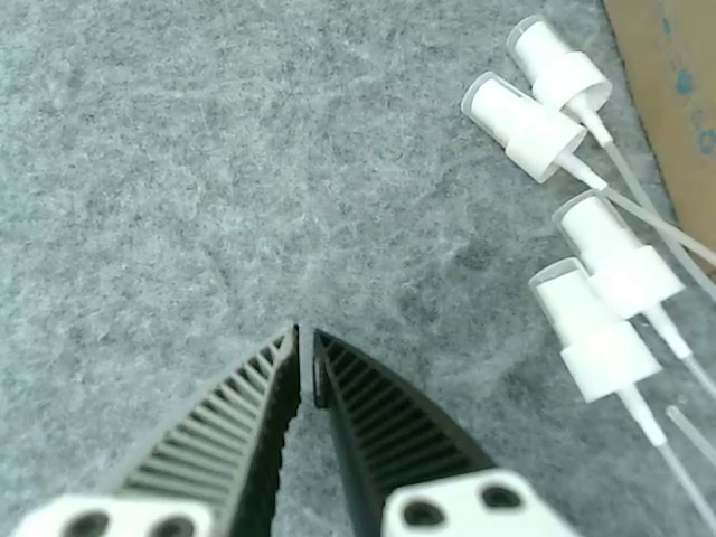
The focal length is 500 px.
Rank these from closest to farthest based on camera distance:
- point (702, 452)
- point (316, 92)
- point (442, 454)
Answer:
point (442, 454) → point (702, 452) → point (316, 92)

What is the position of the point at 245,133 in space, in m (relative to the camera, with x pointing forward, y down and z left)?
(0.200, -0.055, 0.044)

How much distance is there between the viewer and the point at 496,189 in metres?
0.186

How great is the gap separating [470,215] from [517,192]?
0.065 ft

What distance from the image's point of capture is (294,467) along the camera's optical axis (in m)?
0.155

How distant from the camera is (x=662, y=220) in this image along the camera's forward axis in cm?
17.9

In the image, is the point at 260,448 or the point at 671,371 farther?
the point at 671,371

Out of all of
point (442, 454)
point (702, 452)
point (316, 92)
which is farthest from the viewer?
point (316, 92)

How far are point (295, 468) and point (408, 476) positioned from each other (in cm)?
8.0

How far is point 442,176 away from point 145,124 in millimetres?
121

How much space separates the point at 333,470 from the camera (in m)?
0.153

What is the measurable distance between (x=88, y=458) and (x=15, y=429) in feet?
0.092

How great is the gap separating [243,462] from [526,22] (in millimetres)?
202

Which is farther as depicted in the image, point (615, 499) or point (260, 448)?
point (615, 499)

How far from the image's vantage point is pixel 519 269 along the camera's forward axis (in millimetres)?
175

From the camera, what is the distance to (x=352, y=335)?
0.558 feet

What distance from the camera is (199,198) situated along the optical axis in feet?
0.627

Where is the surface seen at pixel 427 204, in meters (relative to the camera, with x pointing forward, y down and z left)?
(0.185, -0.025, -0.026)

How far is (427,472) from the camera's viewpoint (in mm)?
85

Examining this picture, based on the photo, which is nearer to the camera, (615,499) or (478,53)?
(615,499)

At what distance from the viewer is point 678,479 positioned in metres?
0.149

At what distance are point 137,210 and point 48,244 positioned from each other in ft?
0.112

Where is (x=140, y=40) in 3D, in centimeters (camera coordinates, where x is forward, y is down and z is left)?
(21.9, -10.0, 9.4)
